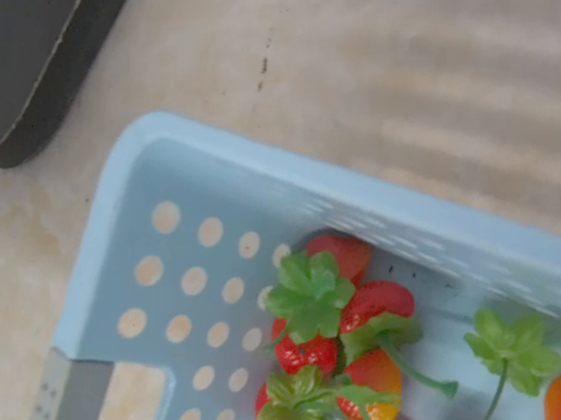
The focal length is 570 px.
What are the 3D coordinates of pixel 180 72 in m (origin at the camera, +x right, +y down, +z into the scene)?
(-0.042, -0.054, 0.283)

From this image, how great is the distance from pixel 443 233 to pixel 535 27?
0.111 metres

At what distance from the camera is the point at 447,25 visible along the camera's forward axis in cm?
19.8

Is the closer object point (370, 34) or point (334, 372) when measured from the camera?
point (334, 372)

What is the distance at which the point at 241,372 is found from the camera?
0.191 meters

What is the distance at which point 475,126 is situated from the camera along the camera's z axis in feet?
0.600

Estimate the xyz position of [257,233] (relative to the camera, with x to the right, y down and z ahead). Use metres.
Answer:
(-0.006, 0.008, 0.181)

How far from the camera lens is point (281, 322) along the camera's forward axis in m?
0.187

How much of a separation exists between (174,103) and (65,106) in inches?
2.92

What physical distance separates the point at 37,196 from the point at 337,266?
22.4 centimetres

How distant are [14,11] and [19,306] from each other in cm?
14.2

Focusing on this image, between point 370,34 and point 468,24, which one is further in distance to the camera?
point 370,34

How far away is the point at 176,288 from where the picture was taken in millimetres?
165

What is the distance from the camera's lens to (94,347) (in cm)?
15.2

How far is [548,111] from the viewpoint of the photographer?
16.8 centimetres

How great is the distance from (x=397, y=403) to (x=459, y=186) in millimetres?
69

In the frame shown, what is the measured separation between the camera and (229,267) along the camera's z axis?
176 mm

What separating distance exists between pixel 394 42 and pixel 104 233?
0.120 m

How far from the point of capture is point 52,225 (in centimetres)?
33.0

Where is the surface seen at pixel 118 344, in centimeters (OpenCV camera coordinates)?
(-4.2, 3.5, 15.7)
